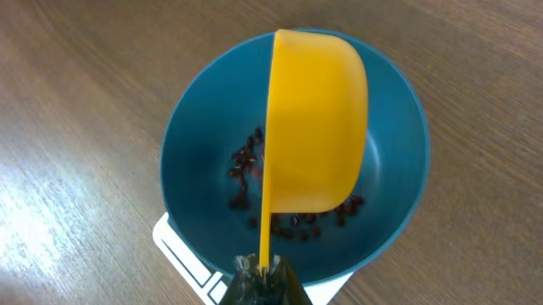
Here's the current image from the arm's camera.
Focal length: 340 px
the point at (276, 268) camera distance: 8.2cm.
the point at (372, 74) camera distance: 22.3cm.
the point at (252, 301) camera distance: 6.9cm.
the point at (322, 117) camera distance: 10.7cm.
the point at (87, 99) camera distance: 40.2cm.
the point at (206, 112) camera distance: 25.7cm.
